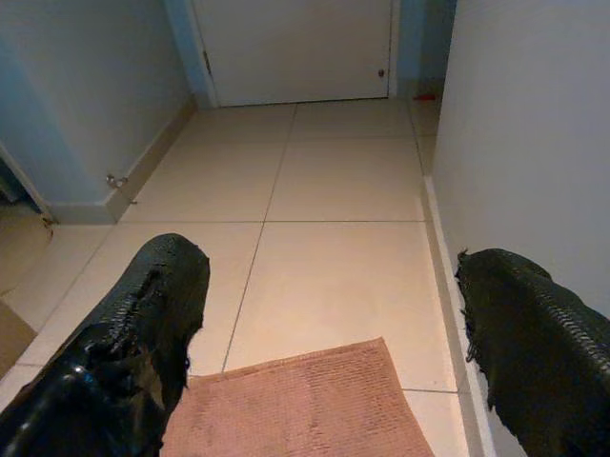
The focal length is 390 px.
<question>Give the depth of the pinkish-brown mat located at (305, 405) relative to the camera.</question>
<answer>About 793 millimeters</answer>
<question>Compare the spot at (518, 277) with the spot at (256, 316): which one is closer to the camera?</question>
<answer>The spot at (518, 277)</answer>
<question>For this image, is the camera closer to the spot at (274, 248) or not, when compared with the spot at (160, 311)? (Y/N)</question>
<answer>N</answer>
